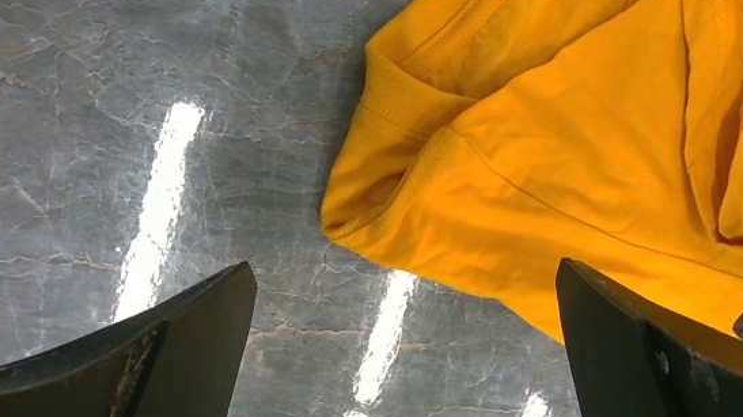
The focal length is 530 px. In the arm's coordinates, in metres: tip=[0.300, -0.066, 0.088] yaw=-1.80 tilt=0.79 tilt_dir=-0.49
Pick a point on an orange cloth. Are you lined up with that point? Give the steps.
Orange cloth: pixel (621, 109)
Spot straight below the gripper: (364, 238)
Error right in the image ≈ 0.117 m
Error up in the image ≈ 0.052 m
Image right, in the arm's axes = (cos(yaw), sin(yaw)) = (cos(-1.80), sin(-1.80)) = (-0.227, -0.974)
Image up, in the arm's axes = (-sin(yaw), cos(yaw)) = (0.974, -0.227)
Move = error right × image right + error up × image up = 0.117 × (-0.227, -0.974) + 0.052 × (0.974, -0.227) = (0.024, -0.126) m
Goal = tip + move = (0.300, -0.066) + (0.024, -0.126) = (0.324, -0.192) m
Distance to move = √(0.024² + (-0.126)²) = 0.128 m
Lined up (within 0.02 m)? 0.128 ≥ 0.02, so no
